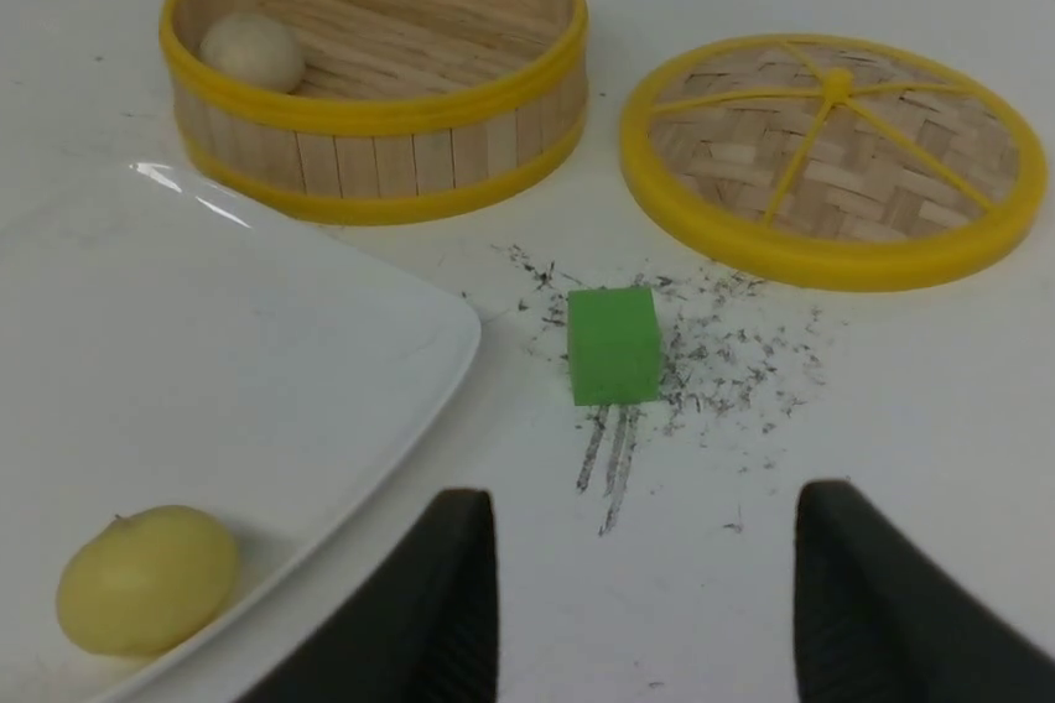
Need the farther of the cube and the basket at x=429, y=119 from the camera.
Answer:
the basket
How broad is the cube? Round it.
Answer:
~0.04 meters
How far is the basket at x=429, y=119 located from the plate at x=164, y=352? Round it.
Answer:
~0.15 meters
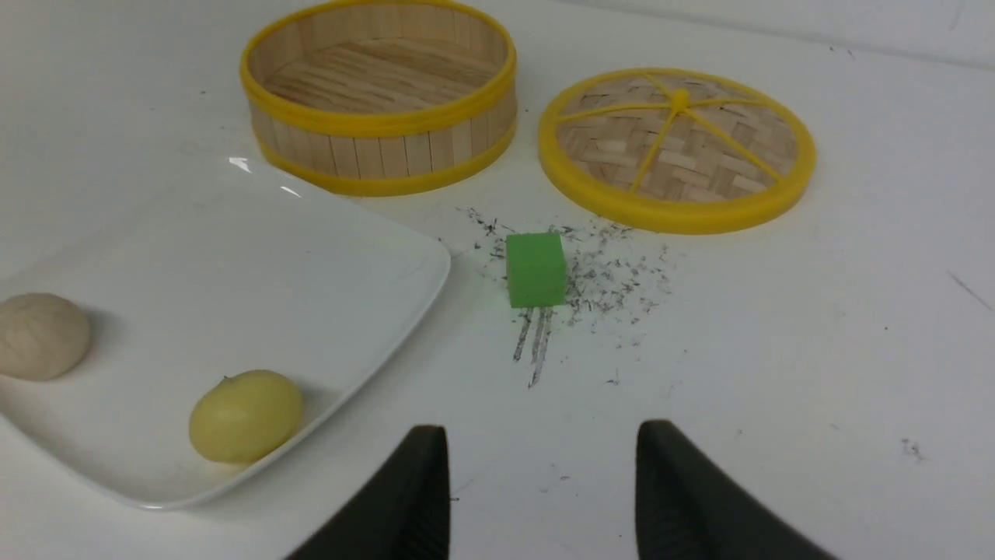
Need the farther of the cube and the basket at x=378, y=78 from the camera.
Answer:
the basket
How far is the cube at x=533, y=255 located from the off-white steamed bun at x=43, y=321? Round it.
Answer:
~0.28 meters
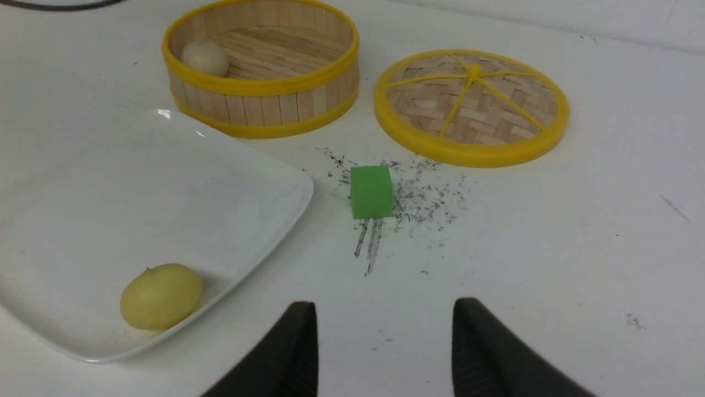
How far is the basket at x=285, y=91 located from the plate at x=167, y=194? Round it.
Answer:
~0.15 meters
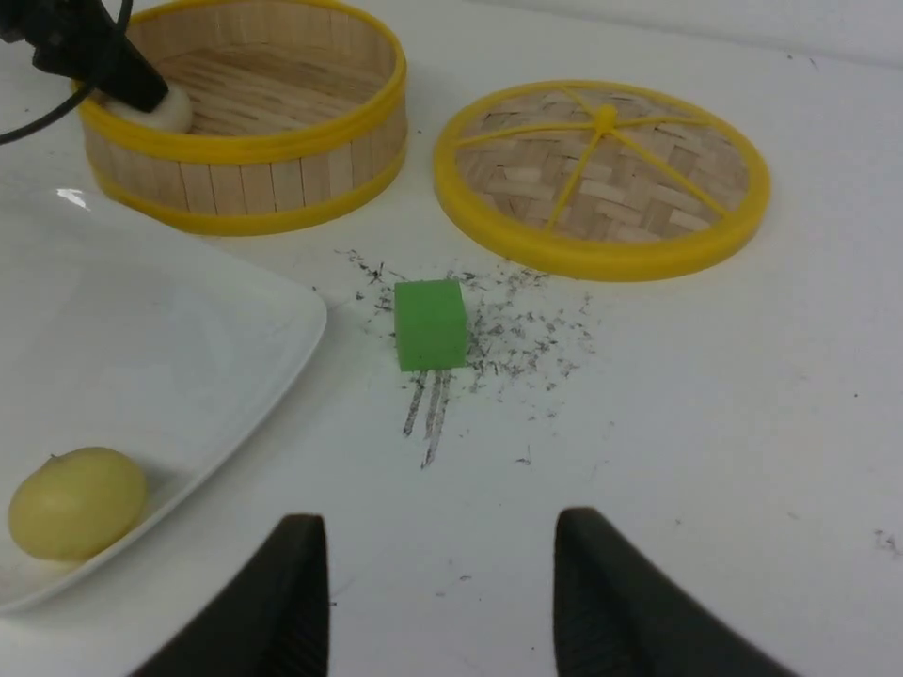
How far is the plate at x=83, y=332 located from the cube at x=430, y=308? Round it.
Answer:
~0.19 meters
